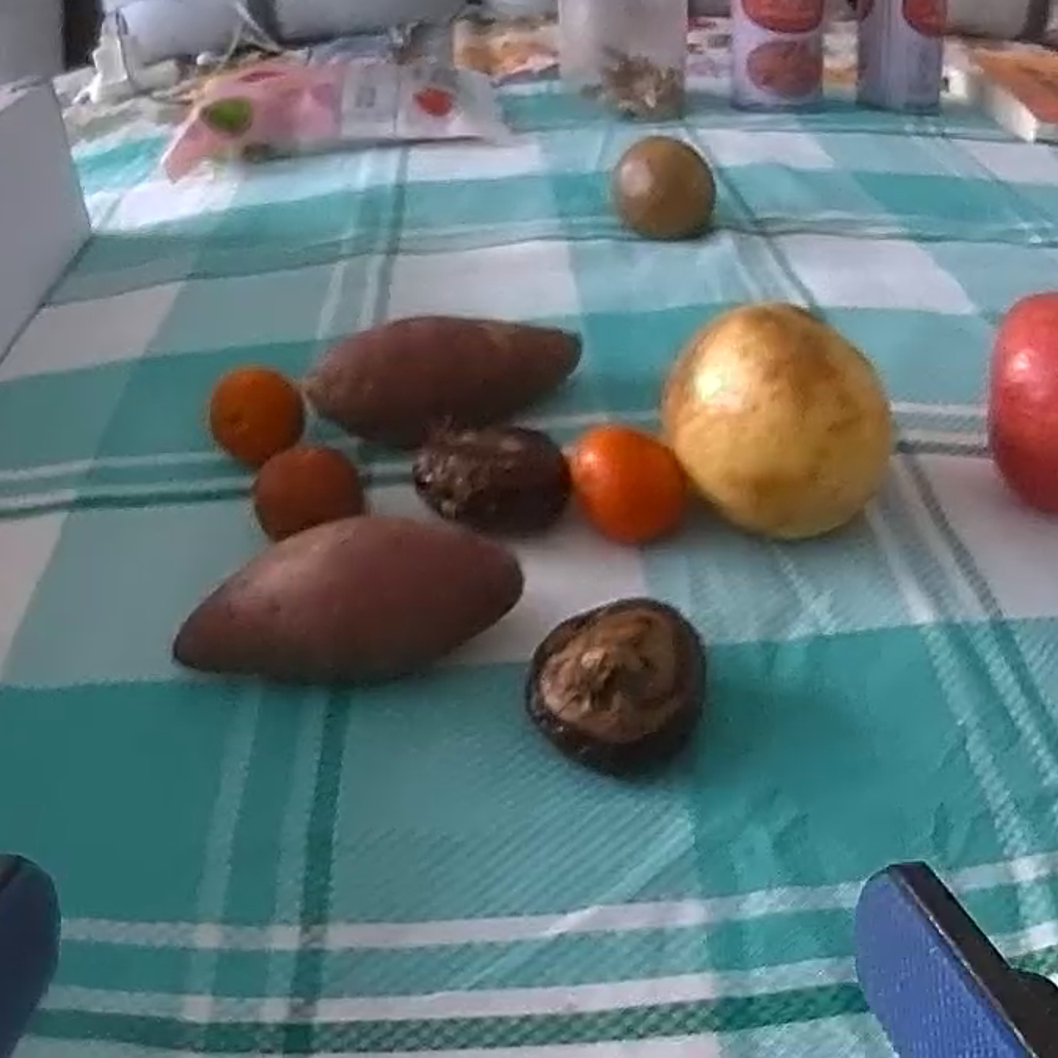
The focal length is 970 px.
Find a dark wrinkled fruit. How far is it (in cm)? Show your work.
Position in the image: (502, 483)
Edge pixels: (414, 480), (568, 480)
Size in pixels = 568 − 414 = 154 px
Actual size ≈ 4.2 cm
Depth = focal length × actual size / size in pixels = 970 × 4.2 / 154 = 26.5 cm
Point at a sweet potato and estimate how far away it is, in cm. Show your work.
Position in the image: (362, 596)
Edge pixels: (206, 598), (518, 598)
Size in pixels = 518 − 206 = 312 px
Actual size ≈ 7.6 cm
Depth = focal length × actual size / size in pixels = 970 × 7.6 / 312 = 23.6 cm
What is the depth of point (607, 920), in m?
0.185
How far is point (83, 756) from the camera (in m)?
0.230
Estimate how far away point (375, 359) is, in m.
0.291
